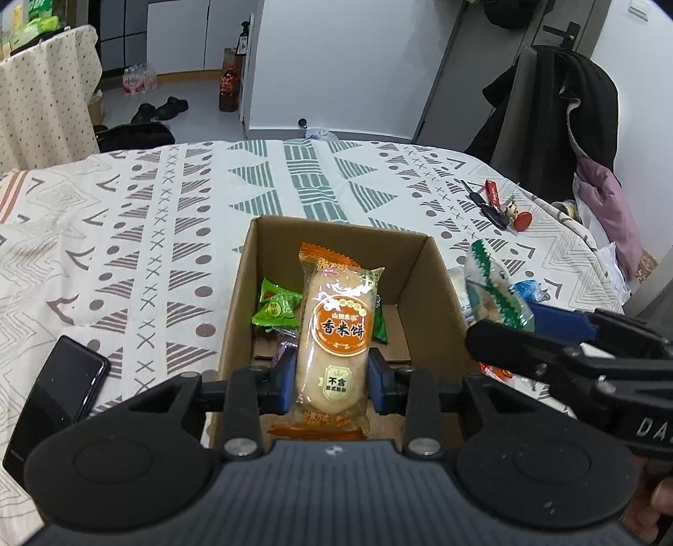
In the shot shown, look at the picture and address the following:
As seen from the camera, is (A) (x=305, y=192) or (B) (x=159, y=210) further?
(A) (x=305, y=192)

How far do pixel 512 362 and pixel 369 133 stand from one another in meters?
1.687

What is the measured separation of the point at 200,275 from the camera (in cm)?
31.5

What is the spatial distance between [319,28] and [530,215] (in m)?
1.217

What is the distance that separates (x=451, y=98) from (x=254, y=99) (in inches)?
38.22

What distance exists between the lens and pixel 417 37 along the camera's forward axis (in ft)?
3.784

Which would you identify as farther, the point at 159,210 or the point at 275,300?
the point at 159,210

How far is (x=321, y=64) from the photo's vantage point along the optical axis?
120.0 centimetres

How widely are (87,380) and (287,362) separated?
0.740 ft

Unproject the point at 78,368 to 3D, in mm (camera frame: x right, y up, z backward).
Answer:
(-236, -82, -211)

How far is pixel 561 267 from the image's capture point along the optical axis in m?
0.447

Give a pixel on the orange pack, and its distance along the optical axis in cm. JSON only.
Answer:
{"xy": [335, 336], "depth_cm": 14.8}

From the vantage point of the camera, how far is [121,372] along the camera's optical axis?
22.6cm

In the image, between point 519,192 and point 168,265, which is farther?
point 519,192

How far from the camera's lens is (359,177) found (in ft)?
1.633

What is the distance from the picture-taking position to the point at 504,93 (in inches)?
26.59

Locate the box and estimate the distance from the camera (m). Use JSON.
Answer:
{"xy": [438, 290], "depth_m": 0.245}

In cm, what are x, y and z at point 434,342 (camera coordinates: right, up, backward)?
(8.3, -5.1, -24.3)

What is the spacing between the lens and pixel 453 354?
8.42 inches
